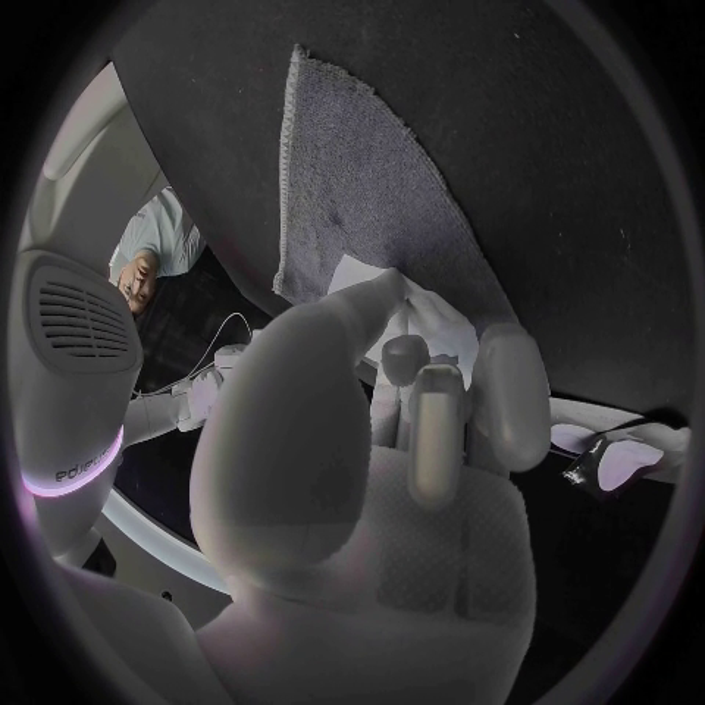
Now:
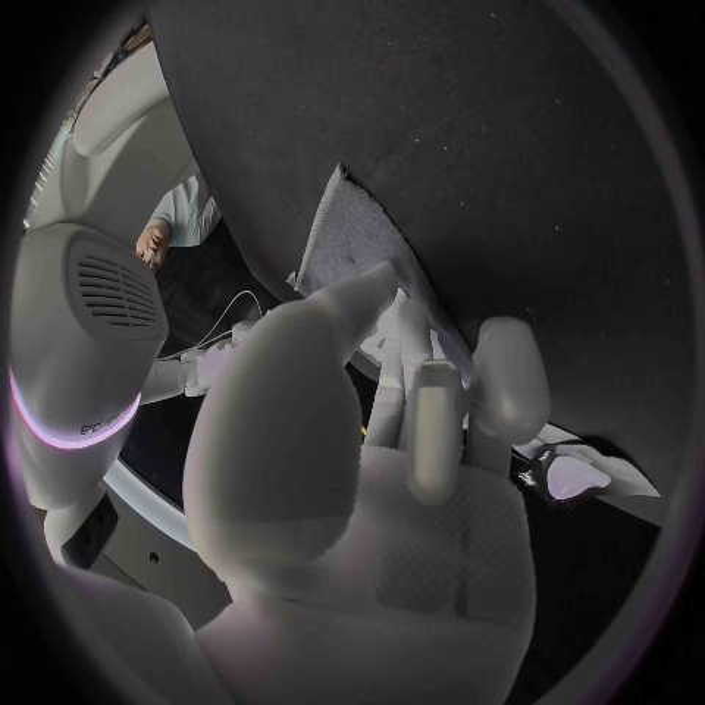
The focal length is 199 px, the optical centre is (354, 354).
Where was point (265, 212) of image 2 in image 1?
[229, 197]
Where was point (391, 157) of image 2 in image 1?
[379, 0]
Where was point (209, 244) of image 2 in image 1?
[199, 271]
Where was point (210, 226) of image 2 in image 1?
[197, 251]
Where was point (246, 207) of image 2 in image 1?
[211, 201]
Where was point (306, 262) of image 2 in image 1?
[284, 253]
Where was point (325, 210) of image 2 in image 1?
[290, 148]
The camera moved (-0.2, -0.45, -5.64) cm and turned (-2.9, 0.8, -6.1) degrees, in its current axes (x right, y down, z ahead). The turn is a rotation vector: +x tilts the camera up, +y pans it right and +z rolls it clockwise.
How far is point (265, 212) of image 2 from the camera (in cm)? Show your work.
In image 1: (229, 197)
Lens distortion: too large to triangulate
Estimated depth ≈ 18.2 cm
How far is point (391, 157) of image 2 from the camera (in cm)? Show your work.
In image 1: (379, 0)
Lens distortion: too large to triangulate
Estimated depth ≈ 7.0 cm
